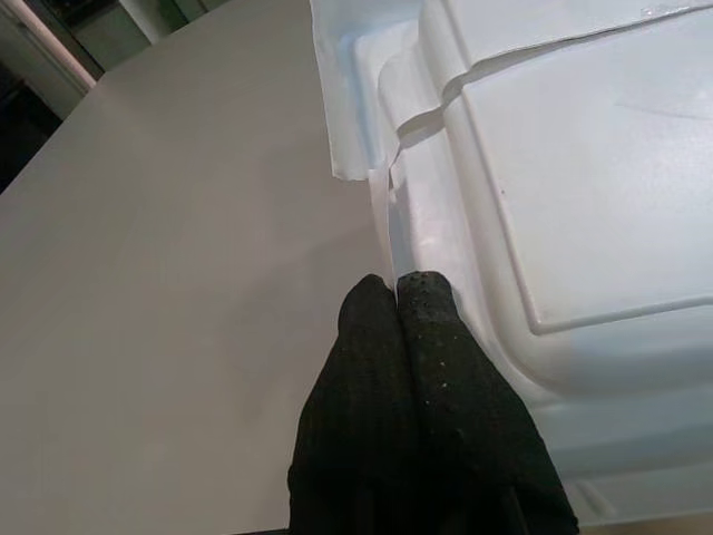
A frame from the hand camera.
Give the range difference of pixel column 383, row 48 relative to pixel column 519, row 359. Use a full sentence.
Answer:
Taking pixel column 519, row 359 as the reference, pixel column 383, row 48 is farther away by 59 millimetres.
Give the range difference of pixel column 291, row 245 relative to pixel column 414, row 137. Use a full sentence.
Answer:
Taking pixel column 414, row 137 as the reference, pixel column 291, row 245 is farther away by 110 millimetres.
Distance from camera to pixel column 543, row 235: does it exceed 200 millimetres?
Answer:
No
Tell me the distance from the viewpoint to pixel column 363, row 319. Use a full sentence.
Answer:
The z-distance from the camera to pixel column 363, row 319 is 76 millimetres.
